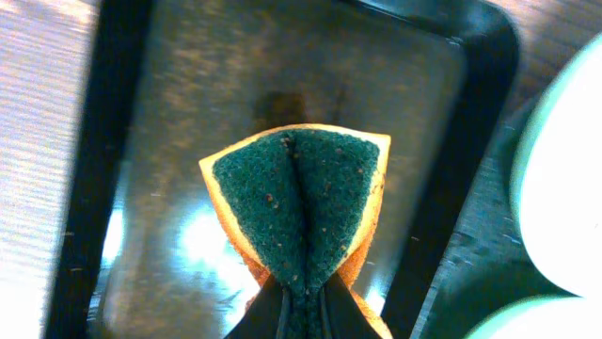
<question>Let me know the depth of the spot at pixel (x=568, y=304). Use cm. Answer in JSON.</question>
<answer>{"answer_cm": 21.2}</answer>
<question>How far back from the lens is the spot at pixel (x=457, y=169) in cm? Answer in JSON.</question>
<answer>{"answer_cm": 16.5}</answer>
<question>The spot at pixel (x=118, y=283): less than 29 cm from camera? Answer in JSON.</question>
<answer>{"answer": true}</answer>
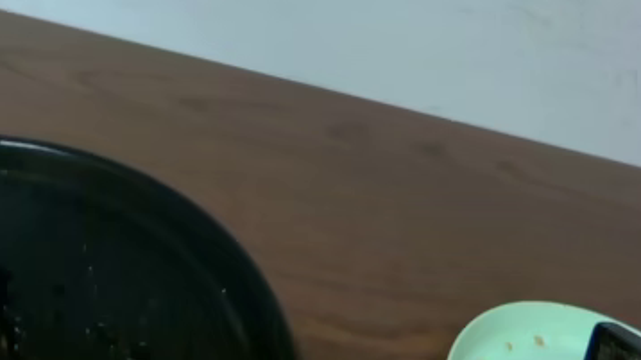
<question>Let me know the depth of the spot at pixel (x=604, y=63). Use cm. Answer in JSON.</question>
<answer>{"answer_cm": 58.9}</answer>
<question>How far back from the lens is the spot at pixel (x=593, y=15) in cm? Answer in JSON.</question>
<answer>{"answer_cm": 56.4}</answer>
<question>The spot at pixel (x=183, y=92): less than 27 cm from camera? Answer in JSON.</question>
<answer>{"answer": false}</answer>
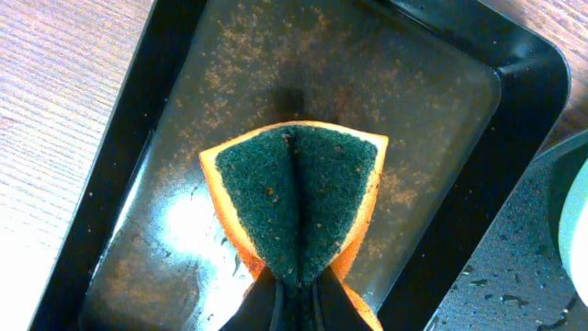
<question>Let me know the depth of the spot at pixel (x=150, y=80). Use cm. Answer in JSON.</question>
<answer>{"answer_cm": 14.0}</answer>
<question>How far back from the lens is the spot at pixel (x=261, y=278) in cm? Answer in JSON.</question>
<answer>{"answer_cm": 7.6}</answer>
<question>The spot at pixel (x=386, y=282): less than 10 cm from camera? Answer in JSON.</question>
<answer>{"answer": false}</answer>
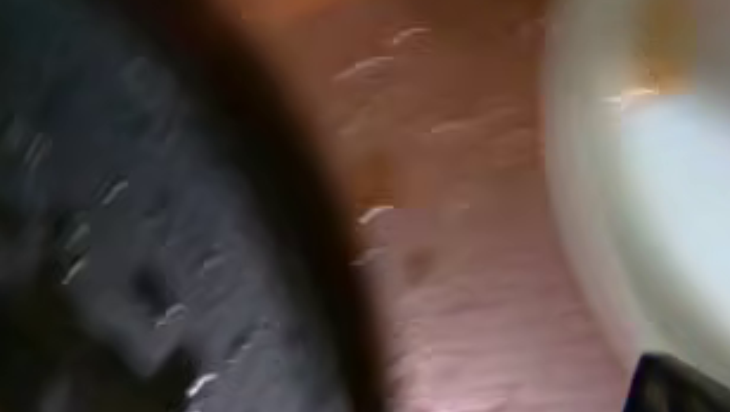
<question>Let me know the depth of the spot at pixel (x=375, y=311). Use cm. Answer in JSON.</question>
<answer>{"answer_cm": 19.9}</answer>
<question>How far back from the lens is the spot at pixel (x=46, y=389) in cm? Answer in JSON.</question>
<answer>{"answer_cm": 23.0}</answer>
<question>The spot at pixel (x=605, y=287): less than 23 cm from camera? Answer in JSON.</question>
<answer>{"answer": true}</answer>
